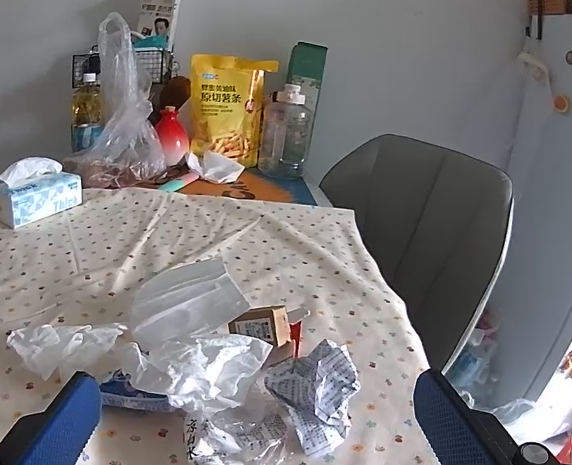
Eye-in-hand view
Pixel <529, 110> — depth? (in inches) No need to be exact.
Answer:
42 inches.
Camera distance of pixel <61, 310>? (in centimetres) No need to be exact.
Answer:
The camera is 34 centimetres from pixel <61, 310>.
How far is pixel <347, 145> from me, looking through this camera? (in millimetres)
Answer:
I'd say 1179 millimetres.
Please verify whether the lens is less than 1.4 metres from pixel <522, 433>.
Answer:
Yes.
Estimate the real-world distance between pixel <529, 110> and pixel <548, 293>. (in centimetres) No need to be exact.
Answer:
Around 58 centimetres, point to point.
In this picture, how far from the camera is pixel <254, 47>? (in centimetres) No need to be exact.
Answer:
Approximately 104 centimetres.
